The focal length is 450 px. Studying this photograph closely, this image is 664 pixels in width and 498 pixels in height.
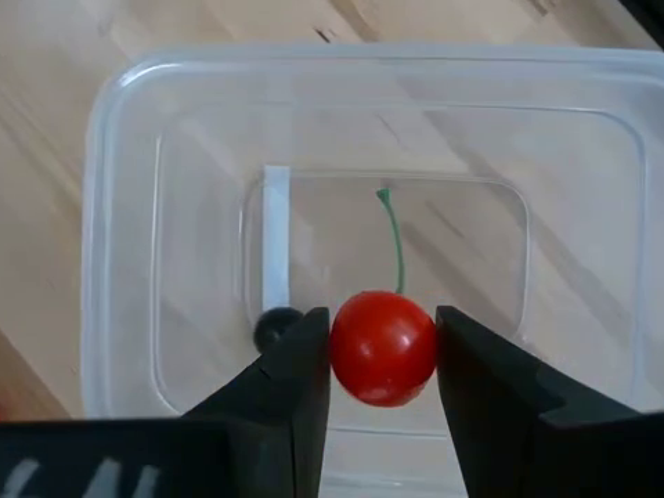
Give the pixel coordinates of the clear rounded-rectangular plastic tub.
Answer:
(143, 249)

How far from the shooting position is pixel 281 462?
55 mm

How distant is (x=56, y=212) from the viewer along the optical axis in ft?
0.71

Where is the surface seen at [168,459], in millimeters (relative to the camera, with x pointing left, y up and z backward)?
(13, -17, -36)

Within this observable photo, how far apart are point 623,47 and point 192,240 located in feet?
0.69

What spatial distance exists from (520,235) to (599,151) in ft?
0.17

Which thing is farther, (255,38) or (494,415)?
(255,38)

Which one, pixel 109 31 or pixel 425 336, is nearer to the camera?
pixel 425 336

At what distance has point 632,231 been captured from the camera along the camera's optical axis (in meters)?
0.19

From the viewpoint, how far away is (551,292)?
0.20 meters

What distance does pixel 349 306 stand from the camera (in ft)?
0.33

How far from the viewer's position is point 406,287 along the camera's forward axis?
203 millimetres

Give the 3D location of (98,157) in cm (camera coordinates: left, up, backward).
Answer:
(6.4, 2.5, -12.5)

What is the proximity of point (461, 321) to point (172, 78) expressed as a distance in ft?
0.34

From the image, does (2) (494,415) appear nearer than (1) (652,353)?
Yes

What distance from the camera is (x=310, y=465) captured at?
0.07 metres

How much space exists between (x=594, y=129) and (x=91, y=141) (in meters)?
0.20

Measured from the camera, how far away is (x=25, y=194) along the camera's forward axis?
219 millimetres
